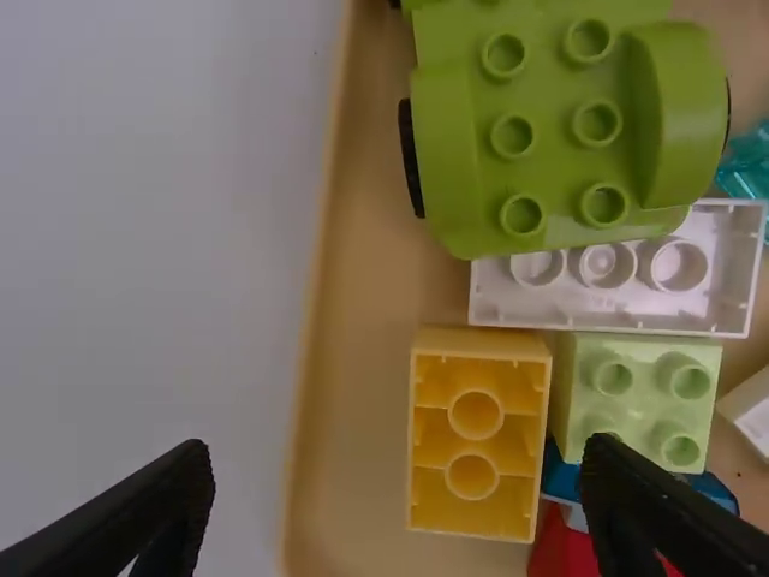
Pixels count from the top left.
- distance from fingertips to the hollow-side-up block @ (475, 433): 3 centimeters
- left/right shift for the pale green block @ (639, 402): 6 centimeters to the right
- remaining stroke from the fingertips to the pale green block @ (639, 402): 2 centimeters
